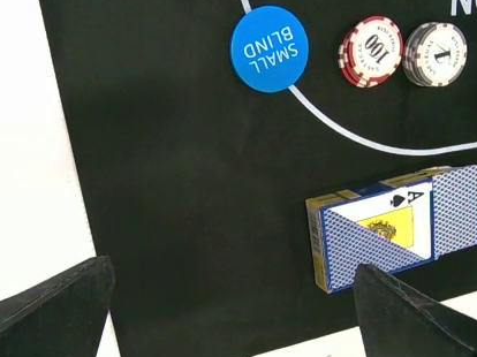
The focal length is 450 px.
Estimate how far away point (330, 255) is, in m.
0.309
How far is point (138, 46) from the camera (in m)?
0.257
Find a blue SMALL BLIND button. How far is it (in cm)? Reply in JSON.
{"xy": [271, 48], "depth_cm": 27.5}
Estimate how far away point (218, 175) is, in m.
0.292
